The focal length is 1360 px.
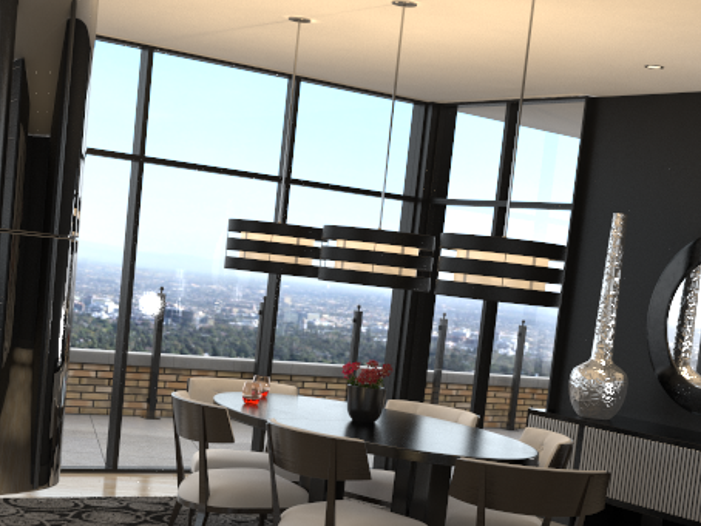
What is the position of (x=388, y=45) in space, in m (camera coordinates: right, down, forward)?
(0.21, -1.20, 7.82)

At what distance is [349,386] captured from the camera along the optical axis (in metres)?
6.48

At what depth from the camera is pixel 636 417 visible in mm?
8287

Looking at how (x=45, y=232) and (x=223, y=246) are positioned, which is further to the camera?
(x=223, y=246)

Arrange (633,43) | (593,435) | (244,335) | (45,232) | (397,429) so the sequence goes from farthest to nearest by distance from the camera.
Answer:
(244,335) > (593,435) > (633,43) > (397,429) > (45,232)

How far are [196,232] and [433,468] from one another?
361 cm

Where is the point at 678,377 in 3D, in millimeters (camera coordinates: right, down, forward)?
(1940, 673, 8031)

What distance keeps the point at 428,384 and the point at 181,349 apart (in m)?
1.92

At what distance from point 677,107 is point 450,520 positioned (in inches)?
132

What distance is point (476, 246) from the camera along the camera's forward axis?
559 cm

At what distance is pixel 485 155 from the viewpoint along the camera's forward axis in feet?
31.7

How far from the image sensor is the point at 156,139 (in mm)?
8935

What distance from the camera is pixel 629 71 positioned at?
779 cm

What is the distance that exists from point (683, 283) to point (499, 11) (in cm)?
239

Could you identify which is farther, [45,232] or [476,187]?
[476,187]

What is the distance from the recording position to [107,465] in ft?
29.0

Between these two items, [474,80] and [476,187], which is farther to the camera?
[476,187]

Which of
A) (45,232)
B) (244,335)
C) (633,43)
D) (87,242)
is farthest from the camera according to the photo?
(244,335)

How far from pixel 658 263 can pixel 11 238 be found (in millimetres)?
5873

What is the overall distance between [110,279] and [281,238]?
81.8 inches

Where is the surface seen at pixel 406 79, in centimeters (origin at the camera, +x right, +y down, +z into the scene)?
(37, -117, 906)

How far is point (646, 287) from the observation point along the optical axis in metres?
8.35

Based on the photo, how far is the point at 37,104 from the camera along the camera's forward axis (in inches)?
121
